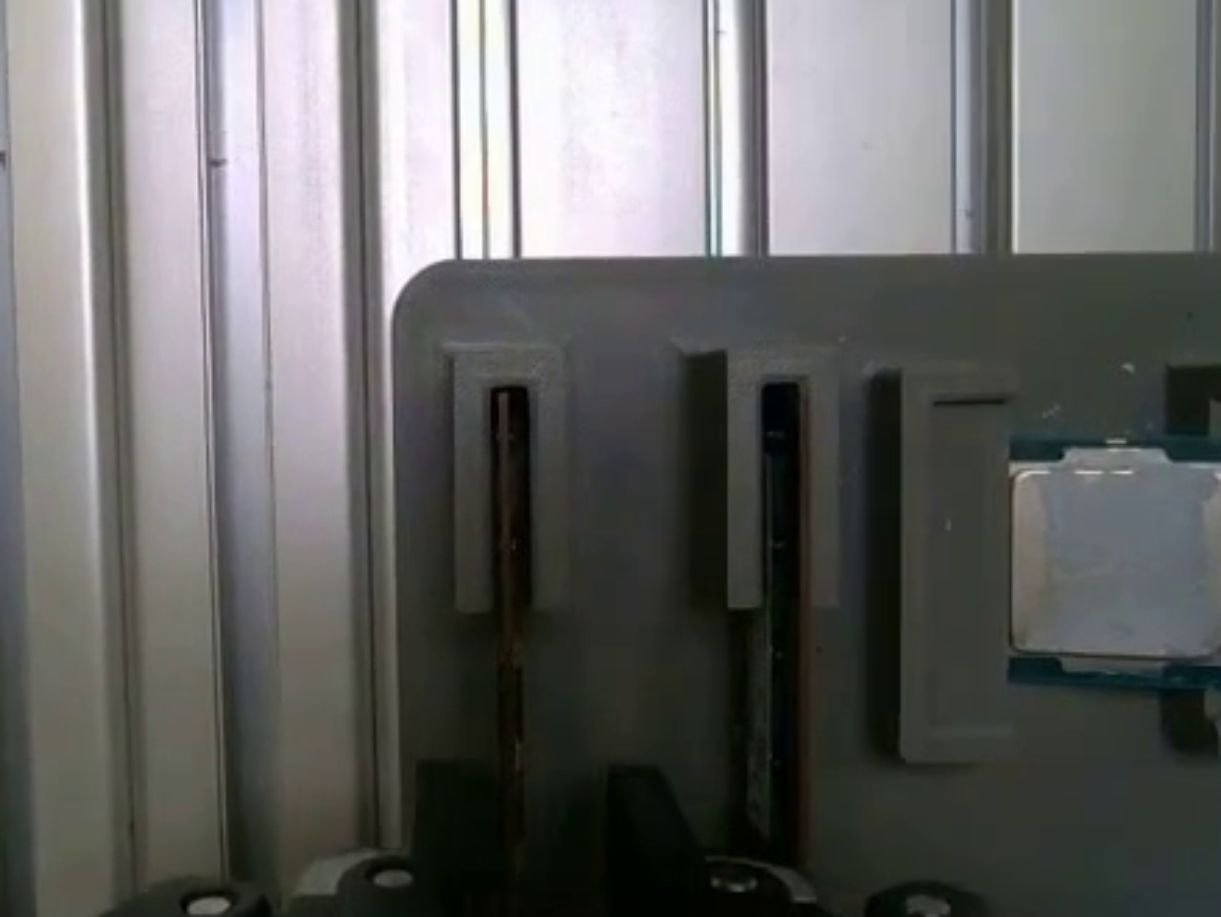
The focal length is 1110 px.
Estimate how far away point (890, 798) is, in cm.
16.9
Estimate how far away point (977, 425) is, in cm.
16.0
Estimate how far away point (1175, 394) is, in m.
0.164
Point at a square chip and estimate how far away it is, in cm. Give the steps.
Pixel: (1133, 530)
Edge pixels: (1133, 441), (1133, 687)
Size in the image = 687 − 441 = 246 px
Physical size ≈ 3.7 cm
Distance from the camera = focal length × physical size / size in the image = 1110 × 3.7 / 246 = 16.7 cm
